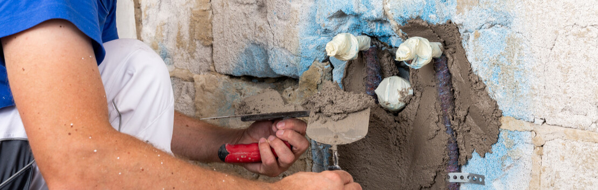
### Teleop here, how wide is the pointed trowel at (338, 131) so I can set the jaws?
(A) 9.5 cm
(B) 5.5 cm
A

